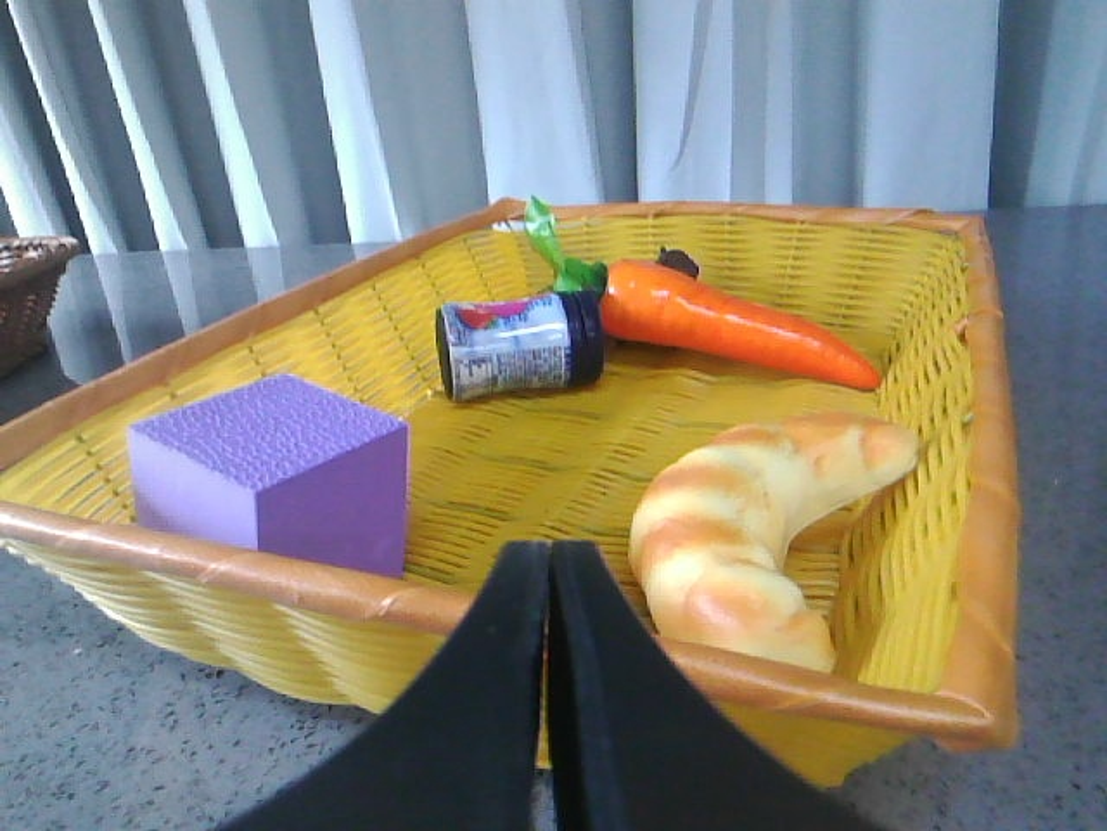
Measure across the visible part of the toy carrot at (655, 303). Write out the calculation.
Physical span ≈ 16.7 cm
Endpoints: (537, 251), (831, 382)
Span in the image = sqrt((831 - 537)^2 + (382 - 251)^2) = 322 px
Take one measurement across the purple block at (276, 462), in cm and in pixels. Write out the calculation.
Physical span ≈ 8.5 cm
Endpoints: (128, 434), (406, 488)
Span in the image = sqrt((406 - 128)^2 + (488 - 434)^2) = 283 px
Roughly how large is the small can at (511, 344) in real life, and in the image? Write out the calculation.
Physical span ≈ 8.0 cm
Endpoints: (440, 354), (603, 333)
Span in the image = sqrt((603 - 440)^2 + (354 - 333)^2) = 164 px
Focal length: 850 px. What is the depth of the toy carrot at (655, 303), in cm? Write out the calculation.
Distance from the camera = focal length * physical span / span in the image = 850 * 16.7 / 322 = 44.1 cm
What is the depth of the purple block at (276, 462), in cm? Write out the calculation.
Distance from the camera = focal length * physical span / span in the image = 850 * 8.5 / 283 = 25.5 cm
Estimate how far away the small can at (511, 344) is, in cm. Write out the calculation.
Distance from the camera = focal length * physical span / span in the image = 850 * 8.0 / 164 = 41.5 cm
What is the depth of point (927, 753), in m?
0.23
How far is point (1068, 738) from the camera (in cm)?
22.9
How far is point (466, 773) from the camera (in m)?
0.06
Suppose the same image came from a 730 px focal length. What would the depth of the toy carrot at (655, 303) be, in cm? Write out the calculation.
Distance from the camera = focal length * physical span / span in the image = 730 * 16.7 / 322 = 37.9 cm
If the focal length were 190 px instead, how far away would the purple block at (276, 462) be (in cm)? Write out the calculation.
Distance from the camera = focal length * physical span / span in the image = 190 * 8.5 / 283 = 5.7 cm
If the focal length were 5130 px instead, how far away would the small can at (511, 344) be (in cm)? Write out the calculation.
Distance from the camera = focal length * physical span / span in the image = 5130 * 8.0 / 164 = 250.2 cm
